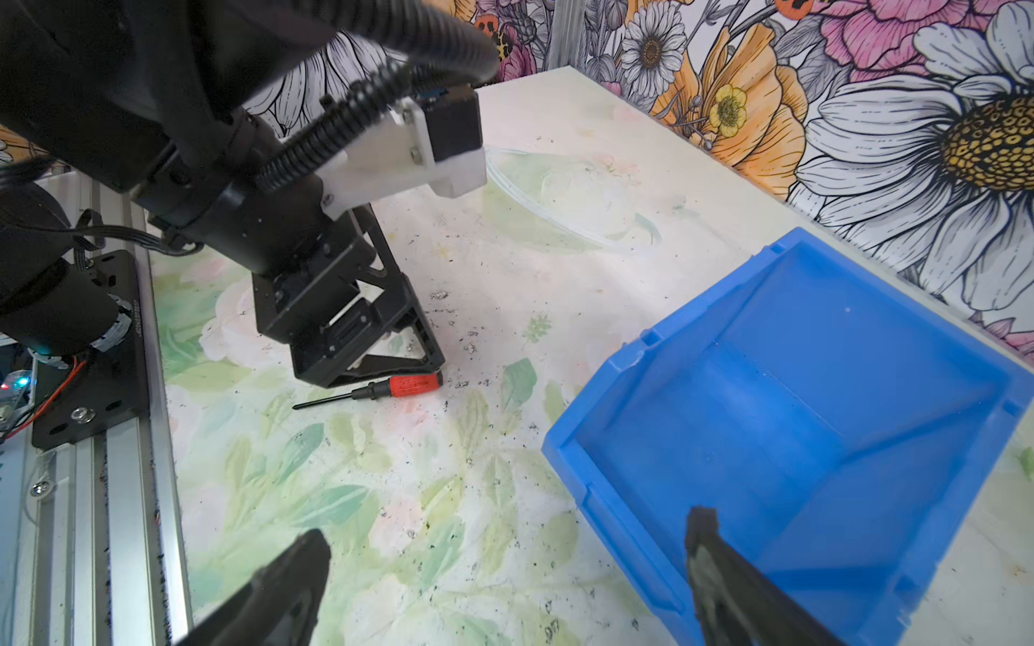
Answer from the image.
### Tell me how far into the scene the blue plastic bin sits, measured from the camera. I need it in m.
0.297 meters

